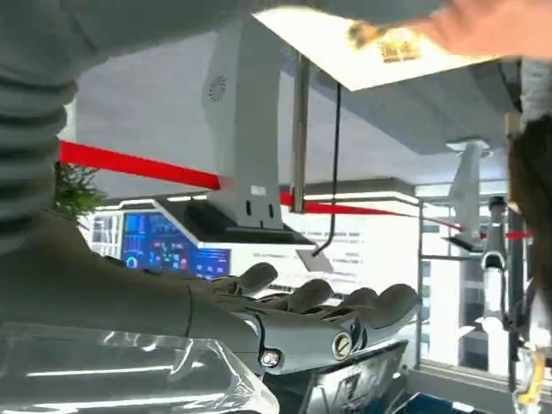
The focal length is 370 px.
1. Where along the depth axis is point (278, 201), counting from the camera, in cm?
The camera sees point (278, 201) at a depth of 131 cm.
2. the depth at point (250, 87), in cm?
Point (250, 87) is at a depth of 126 cm.
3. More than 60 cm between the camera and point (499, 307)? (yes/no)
Yes.
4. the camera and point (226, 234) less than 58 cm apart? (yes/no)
No.
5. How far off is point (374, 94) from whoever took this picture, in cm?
The distance from the camera to point (374, 94) is 252 cm.
